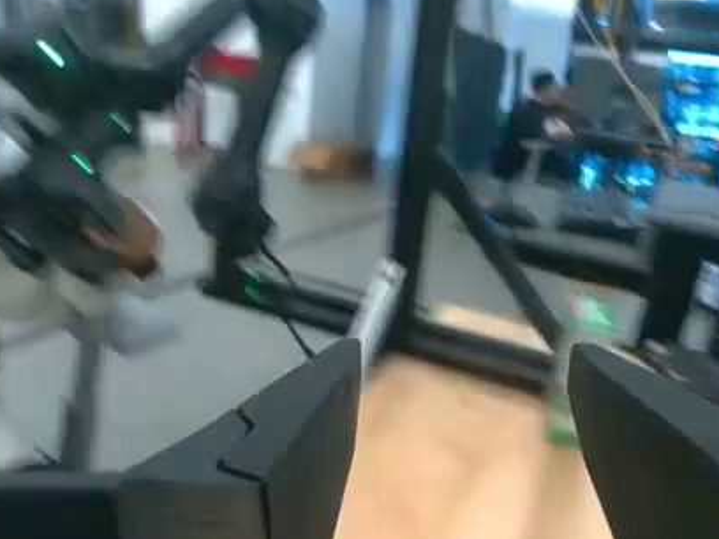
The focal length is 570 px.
Need depth of the seated person @ (x=534, y=111) from the camera.
(A) 5.971 m
(B) 4.020 m
(B) 4.020 m

Measure the surface at (x=485, y=238) to the seated person @ (x=534, y=111), straight line.
(A) 3.790 m
(B) 33.421 m
(C) 7.829 m
(D) 16.176 m
(A) 3.790 m

From the camera's point of view, is the surface at (x=670, y=157) or the surface at (x=335, y=487) farther away?
(A) the surface at (x=335, y=487)
(B) the surface at (x=670, y=157)
(B) the surface at (x=670, y=157)

In this photo, does the surface at (x=582, y=252) lie less than 0.4 m from the point the shot was taken from?
(A) No
(B) Yes
(A) No

I need to know if the surface at (x=675, y=369) is closer than 0.4 m to the camera.
(A) No
(B) Yes
(A) No

If you stretched a string from the surface at (x=335, y=487) straight to the surface at (x=582, y=252), how long would it be?
(A) 0.942 m
(B) 1.529 m
(A) 0.942 m

